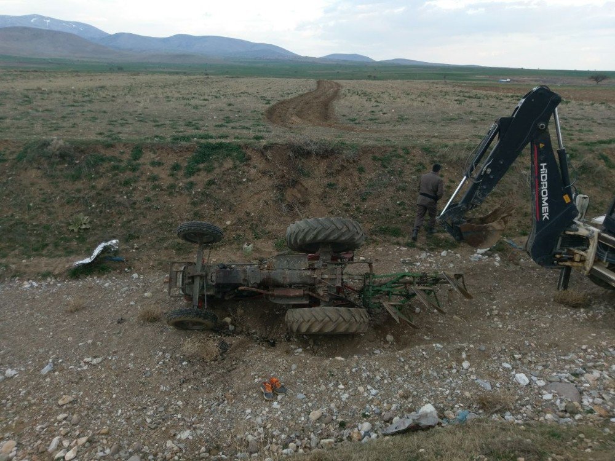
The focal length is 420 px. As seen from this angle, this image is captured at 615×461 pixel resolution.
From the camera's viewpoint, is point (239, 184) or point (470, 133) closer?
point (239, 184)

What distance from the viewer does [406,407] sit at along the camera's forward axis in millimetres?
5195

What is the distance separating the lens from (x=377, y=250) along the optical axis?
10.1 meters

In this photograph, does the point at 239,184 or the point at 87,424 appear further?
the point at 239,184

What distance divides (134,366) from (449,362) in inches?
178

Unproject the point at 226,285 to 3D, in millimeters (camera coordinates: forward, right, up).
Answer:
(6945, -1343, -907)

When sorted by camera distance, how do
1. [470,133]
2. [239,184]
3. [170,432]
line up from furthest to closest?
[470,133] → [239,184] → [170,432]

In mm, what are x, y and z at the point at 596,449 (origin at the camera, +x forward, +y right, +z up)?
(4164, 2853, -2167)

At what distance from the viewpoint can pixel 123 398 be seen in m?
5.50

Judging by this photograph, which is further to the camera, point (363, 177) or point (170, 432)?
point (363, 177)

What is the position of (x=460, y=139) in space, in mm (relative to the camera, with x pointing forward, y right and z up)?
(15508, 5624, 3338)

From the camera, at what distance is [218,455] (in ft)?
15.5

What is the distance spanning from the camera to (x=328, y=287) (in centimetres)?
668

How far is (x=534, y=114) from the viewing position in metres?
7.20

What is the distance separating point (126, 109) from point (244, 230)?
49.9ft

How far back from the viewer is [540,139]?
7211 mm

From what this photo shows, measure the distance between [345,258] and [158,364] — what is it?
345 centimetres

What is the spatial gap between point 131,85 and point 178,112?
1875 centimetres

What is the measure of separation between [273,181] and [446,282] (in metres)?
6.29

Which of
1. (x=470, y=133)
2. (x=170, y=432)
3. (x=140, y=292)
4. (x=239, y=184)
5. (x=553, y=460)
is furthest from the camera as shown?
(x=470, y=133)

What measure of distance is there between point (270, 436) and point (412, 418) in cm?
167

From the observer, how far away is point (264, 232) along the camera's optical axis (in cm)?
1068

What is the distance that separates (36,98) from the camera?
984 inches
